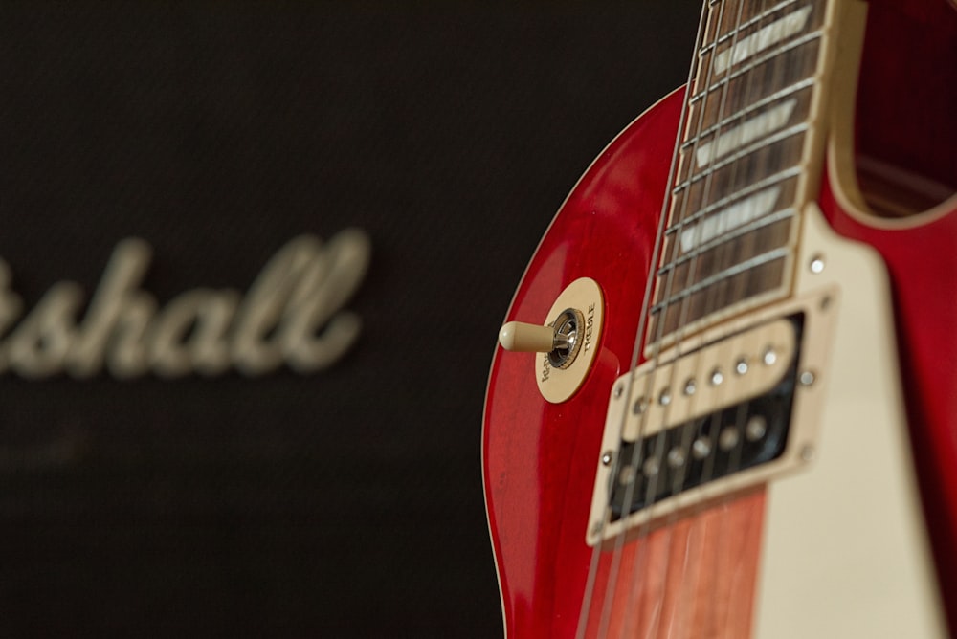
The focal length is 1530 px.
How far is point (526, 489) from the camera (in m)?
0.522
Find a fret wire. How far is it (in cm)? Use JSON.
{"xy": [723, 276], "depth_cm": 44.8}
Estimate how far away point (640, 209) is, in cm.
51.6
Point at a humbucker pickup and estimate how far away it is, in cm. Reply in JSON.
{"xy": [707, 420], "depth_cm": 43.2}
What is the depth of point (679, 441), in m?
0.439
